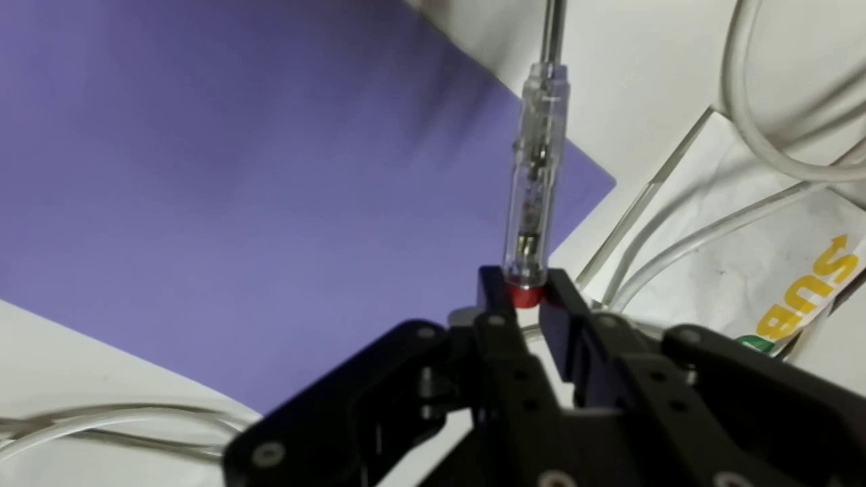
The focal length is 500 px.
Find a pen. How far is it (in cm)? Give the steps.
Pixel: (533, 182)
Edges: (514, 150), (562, 156)
Size in pixels = √((562 - 514)² + (156 - 150)²) = 48 px
Actual size ≈ 1.5 cm
Depth = focal length × actual size / size in pixels = 500 × 1.5 / 48 = 15.6 cm
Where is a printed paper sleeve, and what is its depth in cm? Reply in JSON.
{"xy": [757, 264], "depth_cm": 30.1}
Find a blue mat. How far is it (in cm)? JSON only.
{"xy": [222, 203], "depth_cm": 26.5}
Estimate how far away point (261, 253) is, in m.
0.281
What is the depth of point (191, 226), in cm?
26.8
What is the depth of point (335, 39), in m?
0.234
